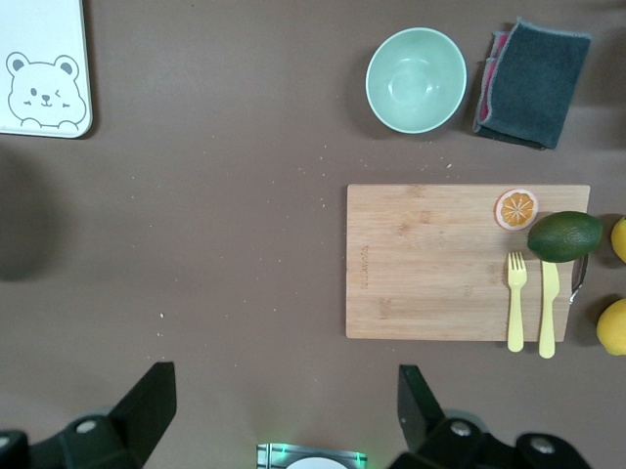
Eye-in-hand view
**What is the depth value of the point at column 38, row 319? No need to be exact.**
64 centimetres

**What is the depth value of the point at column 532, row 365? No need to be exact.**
59 centimetres

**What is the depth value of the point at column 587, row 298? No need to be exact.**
56 centimetres

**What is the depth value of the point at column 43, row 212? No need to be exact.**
59 centimetres

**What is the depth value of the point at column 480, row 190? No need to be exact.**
52 centimetres

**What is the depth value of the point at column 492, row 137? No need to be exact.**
51 centimetres

